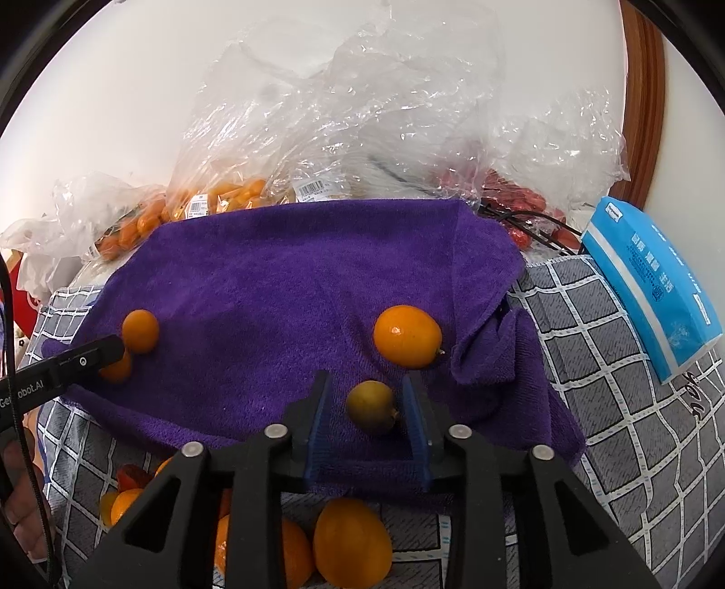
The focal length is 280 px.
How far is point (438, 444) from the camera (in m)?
0.068
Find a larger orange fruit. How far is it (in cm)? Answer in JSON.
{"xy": [407, 335], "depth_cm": 13.8}
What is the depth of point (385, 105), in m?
0.185
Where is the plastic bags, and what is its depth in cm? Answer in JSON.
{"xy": [363, 127], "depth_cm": 20.3}
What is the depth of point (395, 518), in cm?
9.8
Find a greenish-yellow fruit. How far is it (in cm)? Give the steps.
Pixel: (372, 407)
Edge pixels: (346, 413), (395, 403)
Size in pixels = sqrt((395 - 346)**2 + (413 - 403)**2) = 50 px
True size ~ 2.3 cm
Distance = focal length * true size / size in pixels = 280 * 2.3 / 50 = 12.9 cm
